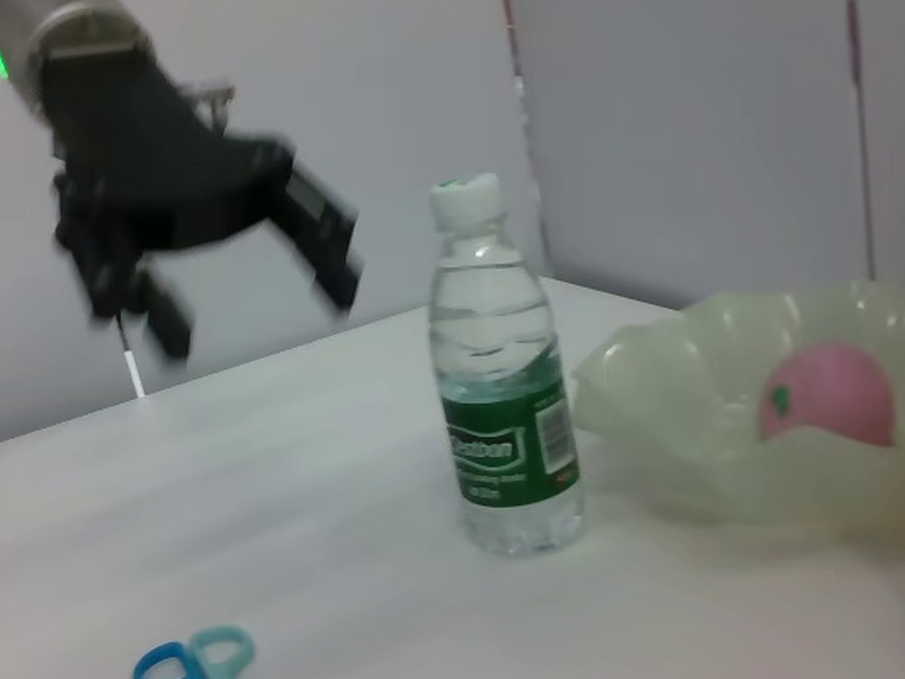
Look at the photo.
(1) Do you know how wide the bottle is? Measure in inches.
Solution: 2.2 inches.
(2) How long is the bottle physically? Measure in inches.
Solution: 7.0 inches.
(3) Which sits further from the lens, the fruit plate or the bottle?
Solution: The fruit plate.
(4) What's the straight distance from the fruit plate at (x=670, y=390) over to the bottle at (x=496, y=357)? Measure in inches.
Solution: 6.7 inches.
